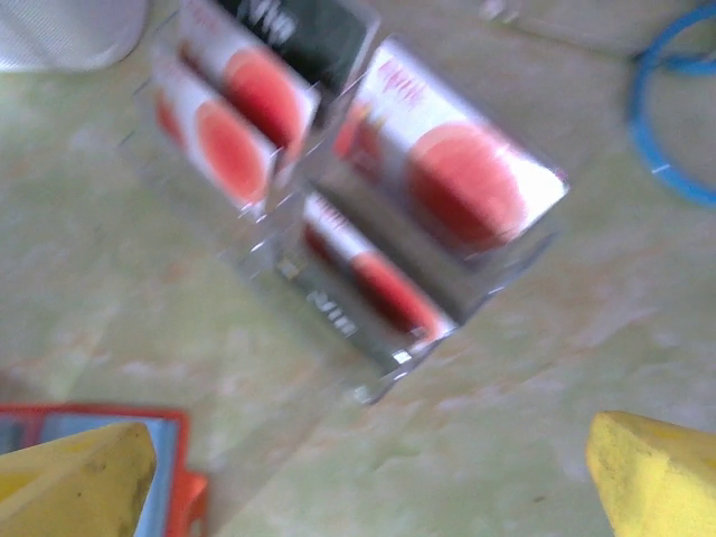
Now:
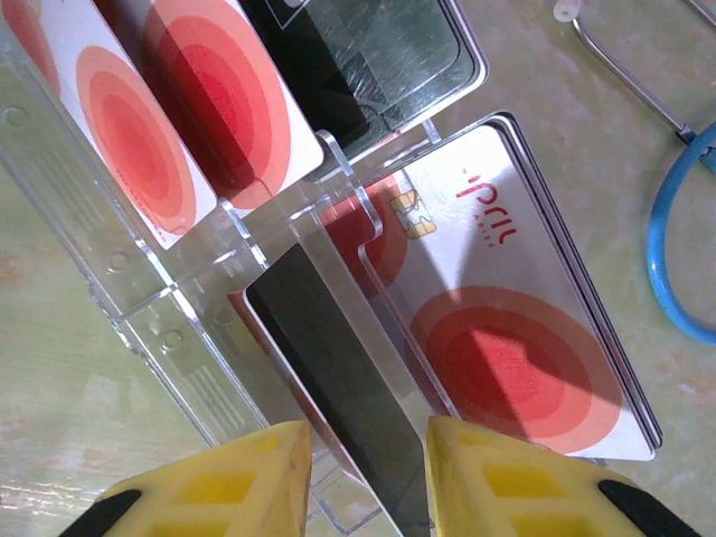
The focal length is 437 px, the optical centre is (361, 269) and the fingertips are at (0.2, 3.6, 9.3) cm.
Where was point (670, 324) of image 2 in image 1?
[697, 207]
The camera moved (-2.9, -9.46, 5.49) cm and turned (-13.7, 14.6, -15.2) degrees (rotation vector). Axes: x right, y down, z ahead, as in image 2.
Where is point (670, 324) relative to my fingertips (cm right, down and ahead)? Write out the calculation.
Same point in image 1: (697, 207)
Lens distortion: small
With the camera's turn undone = (697, 207) rotated by (13.7, -14.6, 15.2) degrees = (572, 182)
Parallax in y = 182 - 324 = -142 px
Pixels from centre = 182 - 269 = -87 px
Depth = (focal length * move down - pixels from centre * move ahead) / parallax = (437 * (-9.46) - (-87) * 5.49) / (-142) = (-4134.02 - (-477.63)) / (-142) = -3656.39 / (-142) = 25.7 cm
Right of the camera ~ 18.5 cm
Down from the camera ~ 3.3 cm
Offset = (right, down, depth) - fingertips = (18.5, 3.3, 25.7) - (0.2, 3.6, 9.3) = (18.3, -0.3, 16.4) cm
If I closed now, would that point be between the fingertips? no
